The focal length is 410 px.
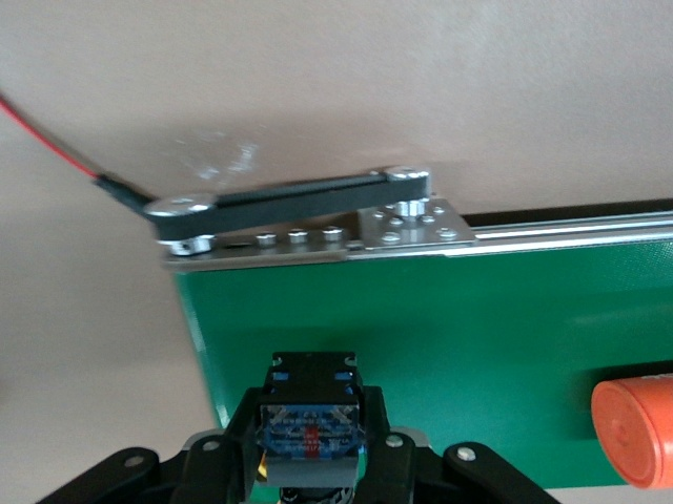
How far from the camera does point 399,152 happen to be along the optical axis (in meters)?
0.220

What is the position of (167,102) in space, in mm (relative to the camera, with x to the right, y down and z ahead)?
(-89, -80, 210)

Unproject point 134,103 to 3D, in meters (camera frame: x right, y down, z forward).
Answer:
(-0.107, -0.080, 0.210)

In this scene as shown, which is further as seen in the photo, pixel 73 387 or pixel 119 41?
pixel 73 387

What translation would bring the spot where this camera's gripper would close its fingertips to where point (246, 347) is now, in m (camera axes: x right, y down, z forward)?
(-0.034, -0.020, 0.028)

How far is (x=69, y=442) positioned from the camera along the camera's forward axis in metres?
0.308

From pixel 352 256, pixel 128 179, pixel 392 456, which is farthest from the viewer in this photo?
pixel 128 179

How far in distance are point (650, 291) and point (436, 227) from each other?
0.097 metres

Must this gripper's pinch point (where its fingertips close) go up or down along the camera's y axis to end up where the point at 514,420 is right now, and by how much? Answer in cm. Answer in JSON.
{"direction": "down", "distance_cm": 2.2}

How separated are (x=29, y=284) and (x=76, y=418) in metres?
0.112

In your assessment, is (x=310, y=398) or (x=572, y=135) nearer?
(x=310, y=398)

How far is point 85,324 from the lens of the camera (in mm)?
266

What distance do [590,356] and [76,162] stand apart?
0.929ft

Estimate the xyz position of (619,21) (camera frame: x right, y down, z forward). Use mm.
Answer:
(135, -113, 195)

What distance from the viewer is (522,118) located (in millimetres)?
213

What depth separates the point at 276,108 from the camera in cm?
21.1

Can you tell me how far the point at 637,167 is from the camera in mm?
223

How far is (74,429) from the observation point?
303 millimetres

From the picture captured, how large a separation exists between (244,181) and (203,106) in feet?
0.142

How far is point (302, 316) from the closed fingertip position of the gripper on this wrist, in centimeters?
4.1

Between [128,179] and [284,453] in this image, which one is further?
[128,179]

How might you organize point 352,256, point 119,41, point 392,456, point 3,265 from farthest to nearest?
point 3,265
point 119,41
point 352,256
point 392,456

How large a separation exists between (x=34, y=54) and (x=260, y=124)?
11.4 cm

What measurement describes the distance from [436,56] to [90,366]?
0.961 ft

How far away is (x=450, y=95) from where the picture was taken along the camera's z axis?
0.683 ft

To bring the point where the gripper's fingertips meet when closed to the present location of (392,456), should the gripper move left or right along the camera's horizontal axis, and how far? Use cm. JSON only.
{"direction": "right", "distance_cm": 2.5}

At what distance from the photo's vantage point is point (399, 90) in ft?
0.681
